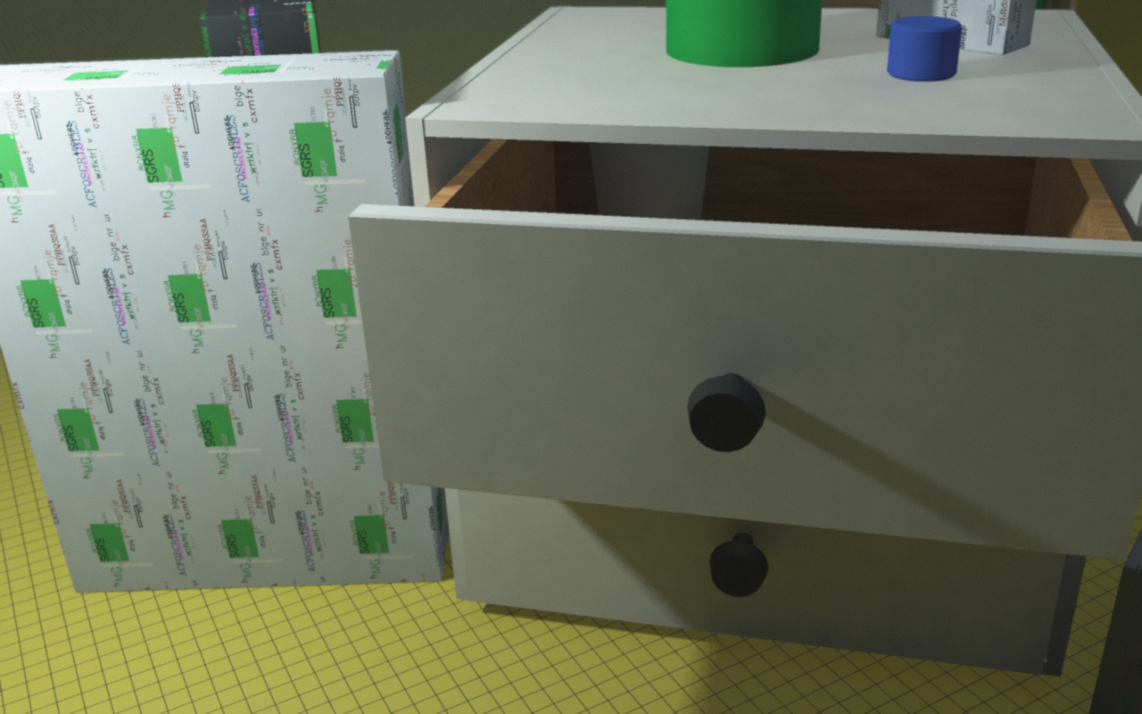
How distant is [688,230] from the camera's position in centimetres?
39.5

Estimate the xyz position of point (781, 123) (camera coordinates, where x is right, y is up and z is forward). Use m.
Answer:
(0.088, 0.098, 0.473)

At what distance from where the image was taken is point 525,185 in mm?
618

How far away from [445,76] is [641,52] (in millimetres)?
1170

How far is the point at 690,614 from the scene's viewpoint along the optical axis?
0.577 m

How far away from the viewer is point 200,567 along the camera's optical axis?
24.93 inches

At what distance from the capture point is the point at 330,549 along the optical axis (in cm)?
62.8

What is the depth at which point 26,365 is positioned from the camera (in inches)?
22.61

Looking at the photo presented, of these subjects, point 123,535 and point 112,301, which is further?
point 123,535

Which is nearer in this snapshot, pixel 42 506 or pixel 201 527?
pixel 201 527

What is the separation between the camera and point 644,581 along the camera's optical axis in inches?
22.59

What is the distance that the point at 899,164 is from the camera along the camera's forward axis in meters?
0.629

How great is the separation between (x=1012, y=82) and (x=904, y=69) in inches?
1.91

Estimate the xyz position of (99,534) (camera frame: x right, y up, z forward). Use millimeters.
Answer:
(-260, -98, 623)

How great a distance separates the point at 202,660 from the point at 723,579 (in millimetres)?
276

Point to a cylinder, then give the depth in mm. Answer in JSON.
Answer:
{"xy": [924, 48], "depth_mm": 517}

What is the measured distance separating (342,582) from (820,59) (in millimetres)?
384

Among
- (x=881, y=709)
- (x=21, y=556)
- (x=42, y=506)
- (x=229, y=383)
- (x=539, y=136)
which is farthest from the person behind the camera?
(x=42, y=506)
